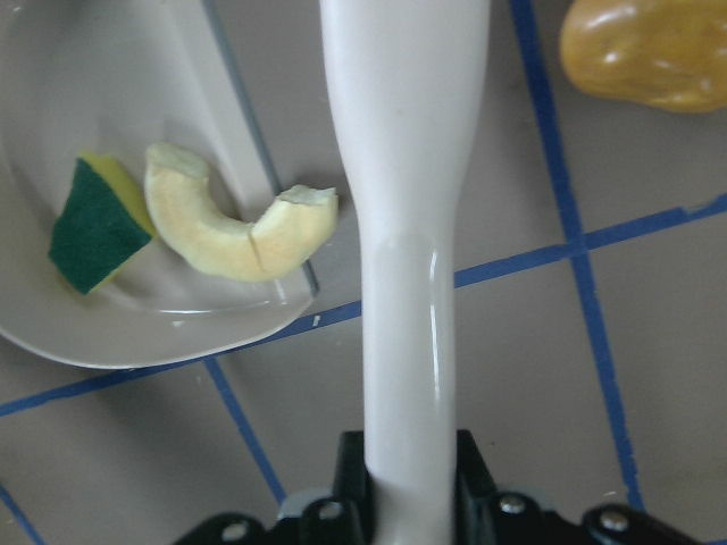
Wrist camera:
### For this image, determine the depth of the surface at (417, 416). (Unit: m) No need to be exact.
about 0.12 meters

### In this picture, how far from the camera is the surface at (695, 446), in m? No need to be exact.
about 0.32 meters

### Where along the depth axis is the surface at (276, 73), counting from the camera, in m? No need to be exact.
about 0.28 meters

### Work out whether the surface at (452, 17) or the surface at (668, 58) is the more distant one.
the surface at (668, 58)

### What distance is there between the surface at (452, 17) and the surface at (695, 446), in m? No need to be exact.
about 0.32 meters

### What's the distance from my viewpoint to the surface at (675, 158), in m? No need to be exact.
about 0.26 meters

